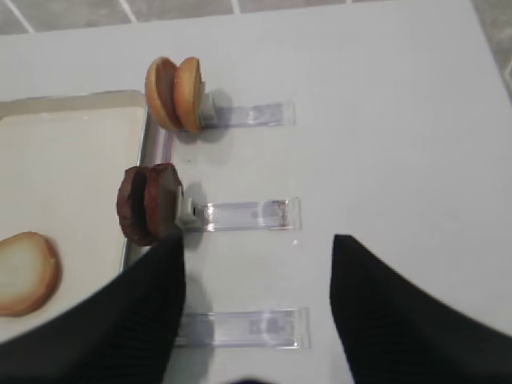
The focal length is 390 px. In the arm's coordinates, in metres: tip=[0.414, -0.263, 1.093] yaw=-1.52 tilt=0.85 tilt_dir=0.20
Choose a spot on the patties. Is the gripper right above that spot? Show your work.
Patties: at (150, 202)
Going straight down, the gripper lands at: (304, 339)
Gap right in the image ≈ -0.144 m
Gap up in the image ≈ 0.121 m
Image right, in the arm's axes = (cos(yaw), sin(yaw)) = (cos(-1.52), sin(-1.52)) = (0.051, -0.999)
Image up, in the arm's axes = (-sin(yaw), cos(yaw)) = (0.999, 0.051)
Move = gap right × image right + gap up × image up = -0.144 × (0.051, -0.999) + 0.121 × (0.999, 0.051) = (0.114, 0.150) m
Target = tip + move = (0.414, -0.263) + (0.114, 0.150) = (0.528, -0.113) m
Distance to move = √(0.114² + 0.150²) = 0.188 m
Lined up (within 0.02 m)? 0.188 ≥ 0.02, so no
